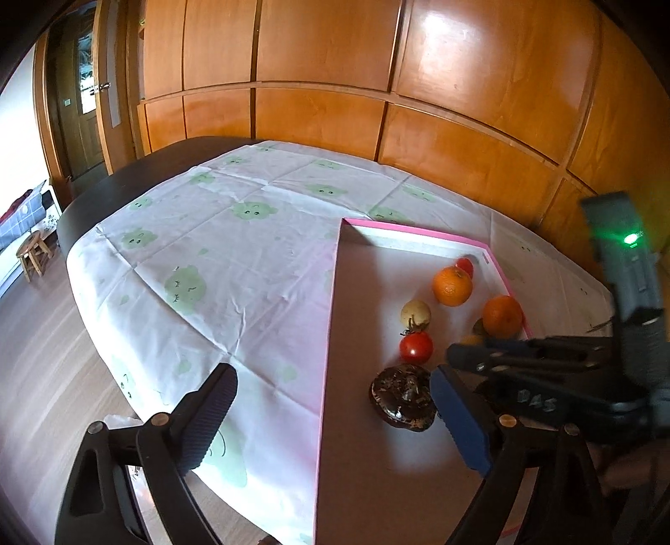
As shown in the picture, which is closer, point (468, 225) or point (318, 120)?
point (468, 225)

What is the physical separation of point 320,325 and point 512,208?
19.13 inches

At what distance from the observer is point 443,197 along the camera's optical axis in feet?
1.372

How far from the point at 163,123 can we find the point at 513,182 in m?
1.218

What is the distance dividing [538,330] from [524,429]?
25.4 centimetres

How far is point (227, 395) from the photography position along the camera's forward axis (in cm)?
9.6

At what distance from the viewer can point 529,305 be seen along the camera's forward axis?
257mm

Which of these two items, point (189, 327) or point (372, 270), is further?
point (372, 270)

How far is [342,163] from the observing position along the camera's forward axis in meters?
0.468

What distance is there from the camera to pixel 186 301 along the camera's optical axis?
21.0 centimetres

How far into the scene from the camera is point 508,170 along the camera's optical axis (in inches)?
14.98

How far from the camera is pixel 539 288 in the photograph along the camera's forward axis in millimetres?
285

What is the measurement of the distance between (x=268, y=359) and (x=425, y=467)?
0.138 metres

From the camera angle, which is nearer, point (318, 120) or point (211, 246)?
point (211, 246)

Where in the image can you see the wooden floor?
(37, 356)

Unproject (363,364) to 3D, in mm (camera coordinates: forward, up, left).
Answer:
(187, -54, -23)

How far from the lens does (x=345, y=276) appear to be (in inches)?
9.76

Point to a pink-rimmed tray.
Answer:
(330, 318)

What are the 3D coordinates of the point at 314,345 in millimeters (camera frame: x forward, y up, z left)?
(197, -42, 14)
